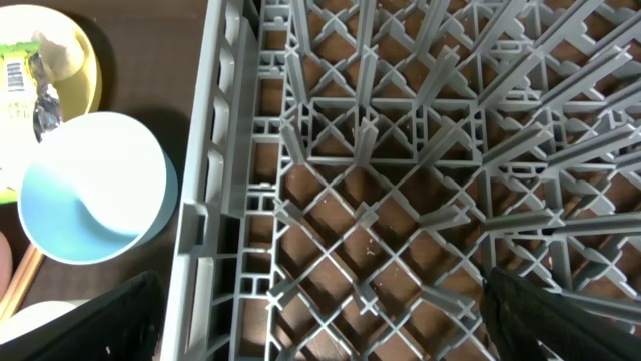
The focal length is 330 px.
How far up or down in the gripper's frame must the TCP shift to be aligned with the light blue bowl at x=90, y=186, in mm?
56 millimetres down
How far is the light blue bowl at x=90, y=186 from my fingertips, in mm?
286 millimetres
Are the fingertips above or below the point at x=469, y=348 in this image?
above
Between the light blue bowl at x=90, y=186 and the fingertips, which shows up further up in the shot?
the light blue bowl at x=90, y=186
